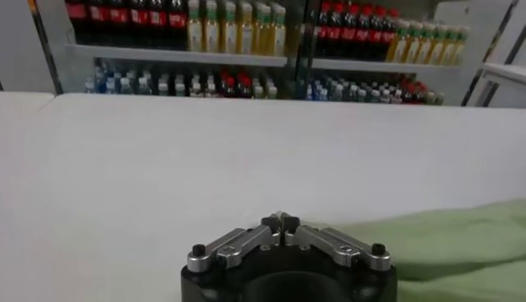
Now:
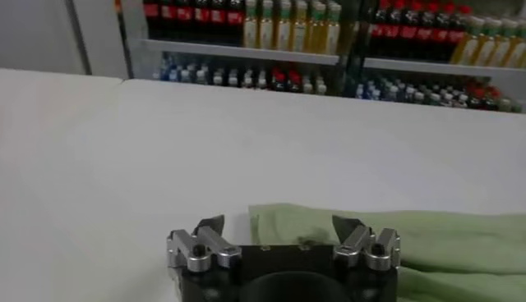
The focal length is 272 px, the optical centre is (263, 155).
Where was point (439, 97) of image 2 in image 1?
[378, 93]
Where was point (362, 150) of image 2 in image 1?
[342, 155]
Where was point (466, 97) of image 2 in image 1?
[400, 92]
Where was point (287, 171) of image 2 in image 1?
[276, 188]
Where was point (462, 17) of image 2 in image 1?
[391, 20]
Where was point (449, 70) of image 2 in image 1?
[384, 68]
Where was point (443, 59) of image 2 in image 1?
[379, 58]
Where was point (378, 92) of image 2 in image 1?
[325, 91]
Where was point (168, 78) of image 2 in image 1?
[106, 87]
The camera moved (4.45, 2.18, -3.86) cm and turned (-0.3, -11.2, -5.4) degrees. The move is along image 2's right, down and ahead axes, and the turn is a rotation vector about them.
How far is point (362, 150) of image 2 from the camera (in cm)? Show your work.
Same point in image 1: (342, 155)
Lens distortion: small
With the camera's turn undone = (342, 155) rotated by (0.3, 11.2, 5.4) degrees = (404, 164)
Parallax in x = 404 - 362 = 42 px
Pixels from centre = 404 - 263 = 141 px
Depth = (focal length * move right - pixels from centre * move ahead) / parallax = (272 * 4.45 - 141 * (-3.86)) / 42 = (1210.4 - (-544.26)) / 42 = 1754.66 / 42 = 41.8 cm
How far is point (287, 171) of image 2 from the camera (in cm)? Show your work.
Same point in image 1: (276, 188)
Lens distortion: small
With the camera's turn undone = (276, 188) rotated by (0.3, 11.2, 5.4) degrees = (327, 191)
Parallax in x = 327 - 287 = 40 px
Pixels from centre = 327 - 263 = 64 px
Depth = (focal length * move right - pixels from centre * move ahead) / parallax = (272 * 4.45 - 64 * (-3.86)) / 40 = (1210.4 - (-247.04)) / 40 = 1457.44 / 40 = 36.4 cm
